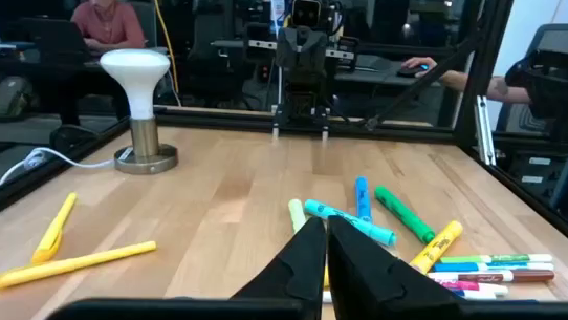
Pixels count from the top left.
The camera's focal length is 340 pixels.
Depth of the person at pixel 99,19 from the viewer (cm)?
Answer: The person at pixel 99,19 sits about 233.1cm away.
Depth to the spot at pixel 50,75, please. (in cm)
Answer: Estimated at 210.8cm.
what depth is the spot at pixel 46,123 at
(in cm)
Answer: Its depth is about 331.5cm.
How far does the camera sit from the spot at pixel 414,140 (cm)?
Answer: 76.7cm, roughly.
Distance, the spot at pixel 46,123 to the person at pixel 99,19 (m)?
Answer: The distance is about 1.545m.
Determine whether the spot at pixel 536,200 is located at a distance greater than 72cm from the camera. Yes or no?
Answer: No
